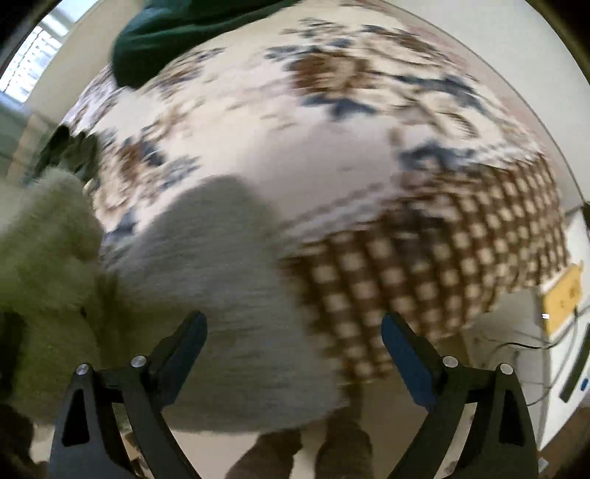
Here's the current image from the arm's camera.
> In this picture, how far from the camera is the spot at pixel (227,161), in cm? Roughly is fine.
About 30 centimeters
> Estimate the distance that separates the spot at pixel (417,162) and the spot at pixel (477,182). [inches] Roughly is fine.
About 4 inches
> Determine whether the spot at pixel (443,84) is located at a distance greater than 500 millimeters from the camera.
No
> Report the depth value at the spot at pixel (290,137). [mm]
About 285 millimeters
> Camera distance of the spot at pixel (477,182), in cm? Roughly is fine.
About 21 centimeters
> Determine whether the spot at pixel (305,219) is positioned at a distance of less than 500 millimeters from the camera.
Yes
